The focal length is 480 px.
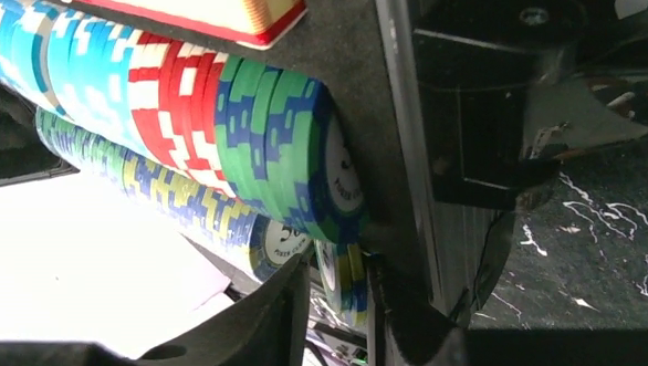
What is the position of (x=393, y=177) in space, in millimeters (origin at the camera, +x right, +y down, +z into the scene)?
(13, -1, 90)

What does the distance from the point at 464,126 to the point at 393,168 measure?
19 mm

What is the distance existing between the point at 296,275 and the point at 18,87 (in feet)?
0.343

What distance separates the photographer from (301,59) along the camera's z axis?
81 millimetres

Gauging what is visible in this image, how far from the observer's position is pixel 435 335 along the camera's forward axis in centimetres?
8.0

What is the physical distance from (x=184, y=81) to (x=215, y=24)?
0.096ft

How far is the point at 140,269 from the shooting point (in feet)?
2.013

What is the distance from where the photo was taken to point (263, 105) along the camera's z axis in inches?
3.47

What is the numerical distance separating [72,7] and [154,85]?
0.041m

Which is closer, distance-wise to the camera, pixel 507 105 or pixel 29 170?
pixel 507 105

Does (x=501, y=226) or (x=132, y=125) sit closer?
(x=132, y=125)

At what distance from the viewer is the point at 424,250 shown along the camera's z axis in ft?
0.335

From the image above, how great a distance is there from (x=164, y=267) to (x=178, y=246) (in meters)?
0.032

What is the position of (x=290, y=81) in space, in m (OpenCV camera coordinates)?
(-0.006, -0.018, 0.087)

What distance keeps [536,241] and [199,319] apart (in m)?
0.569

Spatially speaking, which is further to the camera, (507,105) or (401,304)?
(401,304)

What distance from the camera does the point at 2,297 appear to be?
0.539m

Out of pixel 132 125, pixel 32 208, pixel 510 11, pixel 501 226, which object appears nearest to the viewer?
pixel 510 11

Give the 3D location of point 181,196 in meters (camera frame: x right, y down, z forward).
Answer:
(-0.046, 0.004, 0.160)

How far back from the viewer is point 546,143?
0.072 meters

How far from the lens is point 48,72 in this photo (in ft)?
0.445

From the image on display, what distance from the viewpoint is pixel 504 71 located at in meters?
0.059

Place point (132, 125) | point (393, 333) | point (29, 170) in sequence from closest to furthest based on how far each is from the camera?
point (393, 333)
point (132, 125)
point (29, 170)
